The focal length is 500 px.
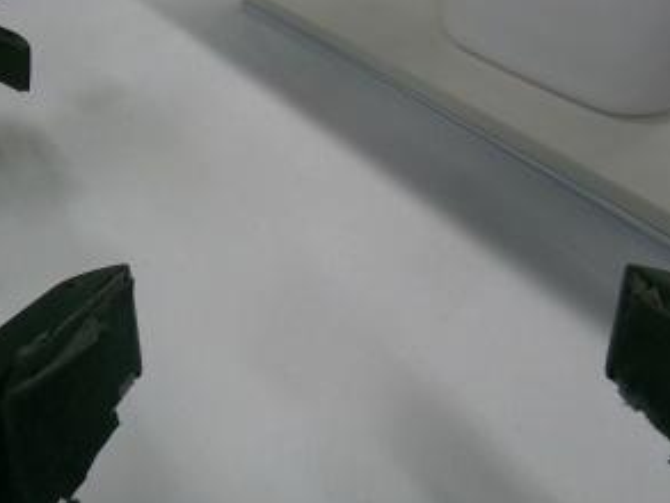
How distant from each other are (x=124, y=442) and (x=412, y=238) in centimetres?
12.8

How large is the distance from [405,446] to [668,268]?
11.4cm

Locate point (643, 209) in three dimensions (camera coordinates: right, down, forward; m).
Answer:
(0.110, -0.015, 0.178)

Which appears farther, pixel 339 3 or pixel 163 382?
pixel 339 3

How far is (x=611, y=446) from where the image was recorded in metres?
0.148

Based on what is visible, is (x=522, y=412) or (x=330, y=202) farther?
(x=330, y=202)

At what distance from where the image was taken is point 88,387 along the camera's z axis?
0.238ft

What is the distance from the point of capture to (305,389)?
170 mm

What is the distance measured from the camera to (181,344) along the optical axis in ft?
0.608

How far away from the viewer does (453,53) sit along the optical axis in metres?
0.243

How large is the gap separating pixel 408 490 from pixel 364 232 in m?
0.099

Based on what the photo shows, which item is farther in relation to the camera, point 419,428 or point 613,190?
point 613,190

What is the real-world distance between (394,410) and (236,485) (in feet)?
0.181

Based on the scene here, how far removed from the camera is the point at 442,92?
22.8cm

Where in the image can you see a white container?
[600,37]

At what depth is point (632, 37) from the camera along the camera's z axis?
17.2 centimetres

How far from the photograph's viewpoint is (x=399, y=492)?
0.484 feet

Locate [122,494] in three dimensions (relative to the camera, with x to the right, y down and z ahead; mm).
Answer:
(-68, 78, 157)
